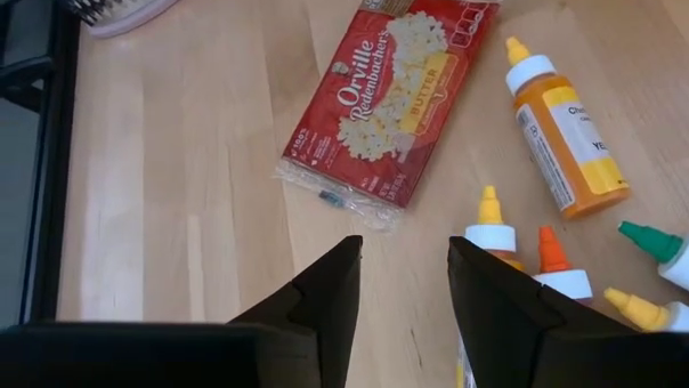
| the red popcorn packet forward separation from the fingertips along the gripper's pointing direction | 17.3 centimeters |
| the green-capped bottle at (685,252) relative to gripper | Right: 13.9 centimeters, down: 3.2 centimeters, forward: 5.5 centimeters |
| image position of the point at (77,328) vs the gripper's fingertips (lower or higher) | Lower |
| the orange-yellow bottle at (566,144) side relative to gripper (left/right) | Right |
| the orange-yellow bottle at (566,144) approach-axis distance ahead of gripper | 9.6 centimeters |
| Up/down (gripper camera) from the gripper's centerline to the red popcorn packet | Up |
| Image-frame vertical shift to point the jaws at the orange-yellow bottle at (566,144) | Up |
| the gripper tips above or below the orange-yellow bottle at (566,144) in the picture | Below |
